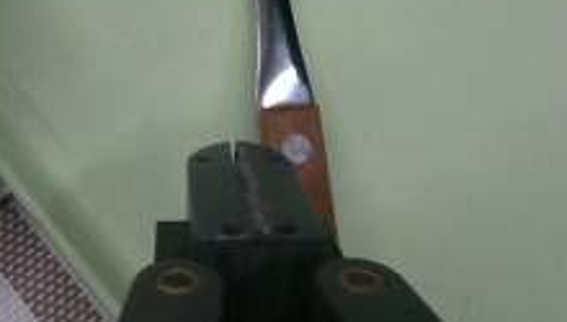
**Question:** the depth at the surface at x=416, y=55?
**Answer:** 15.4 centimeters or so.

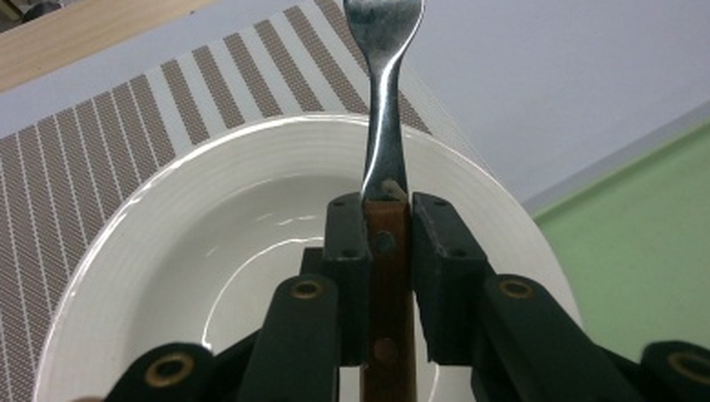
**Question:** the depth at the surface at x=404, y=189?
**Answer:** 10.6 centimeters or so.

